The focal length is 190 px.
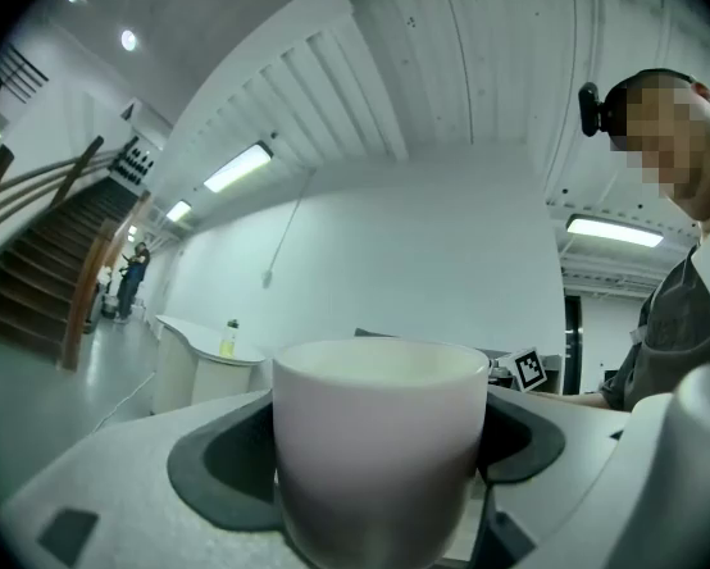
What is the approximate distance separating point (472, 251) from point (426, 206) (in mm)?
435

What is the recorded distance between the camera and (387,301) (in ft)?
3.40

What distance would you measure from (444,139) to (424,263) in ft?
3.78

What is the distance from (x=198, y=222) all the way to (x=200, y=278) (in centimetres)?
203.1

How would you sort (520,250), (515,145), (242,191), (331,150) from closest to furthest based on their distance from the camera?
(520,250) → (515,145) → (331,150) → (242,191)

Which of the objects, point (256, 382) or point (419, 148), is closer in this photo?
point (256, 382)

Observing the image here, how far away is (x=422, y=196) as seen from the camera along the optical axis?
1206 millimetres

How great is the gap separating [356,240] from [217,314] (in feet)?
5.23

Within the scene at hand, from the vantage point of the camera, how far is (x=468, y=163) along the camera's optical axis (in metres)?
1.16

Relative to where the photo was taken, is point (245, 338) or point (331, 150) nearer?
point (245, 338)

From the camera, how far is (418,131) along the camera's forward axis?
1.29 m

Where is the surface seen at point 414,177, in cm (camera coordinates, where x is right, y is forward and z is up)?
(43.2, 130.3, 80.1)

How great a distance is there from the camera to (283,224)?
1.76 meters

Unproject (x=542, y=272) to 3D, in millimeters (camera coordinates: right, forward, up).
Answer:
(935, 727, 72)

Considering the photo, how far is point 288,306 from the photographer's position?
4.386 ft

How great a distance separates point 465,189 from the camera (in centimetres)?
108.7

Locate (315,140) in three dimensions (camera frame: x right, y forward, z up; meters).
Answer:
(-0.386, 1.609, 1.373)

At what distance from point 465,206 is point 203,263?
10.376 ft

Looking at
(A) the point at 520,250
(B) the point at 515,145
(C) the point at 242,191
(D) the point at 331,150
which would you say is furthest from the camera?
(C) the point at 242,191

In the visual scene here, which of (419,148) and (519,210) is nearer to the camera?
(519,210)

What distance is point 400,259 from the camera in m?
1.10

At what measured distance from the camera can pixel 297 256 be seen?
4.890ft

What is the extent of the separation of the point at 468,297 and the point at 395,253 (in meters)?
0.49
